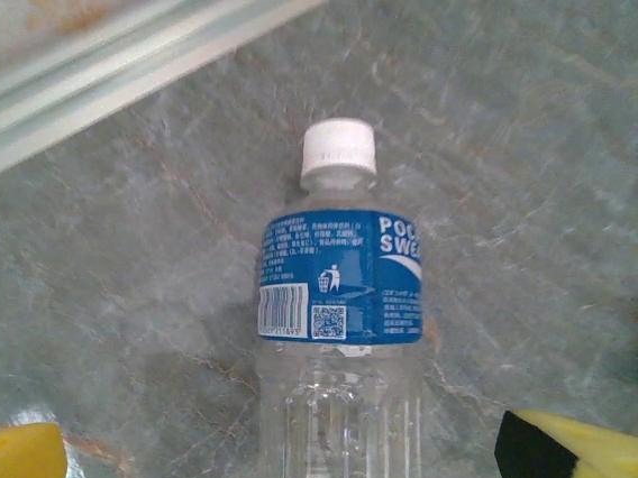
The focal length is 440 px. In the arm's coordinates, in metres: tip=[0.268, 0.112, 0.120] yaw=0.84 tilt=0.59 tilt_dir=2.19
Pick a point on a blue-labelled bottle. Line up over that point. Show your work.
Blue-labelled bottle: at (339, 305)
Going straight down, the gripper lands at: (247, 374)
Error right in the picture ≈ 0.028 m
Error up in the picture ≈ 0.029 m
Picture right, in the arm's axes = (cos(yaw), sin(yaw)) = (cos(0.84), sin(0.84)) = (0.667, 0.745)
Picture up, in the arm's axes = (-sin(yaw), cos(yaw)) = (-0.745, 0.667)
Move = error right * picture right + error up * picture up = 0.028 * (0.667, 0.745) + 0.029 * (-0.745, 0.667) = (-0.003, 0.040) m
Target = tip + move = (0.268, 0.112) + (-0.003, 0.040) = (0.265, 0.152) m
Distance to move = sqrt((-0.003)^2 + 0.040^2) = 0.040 m
Lined up to begin with (within 0.02 m)? 0.040 >= 0.02, so no
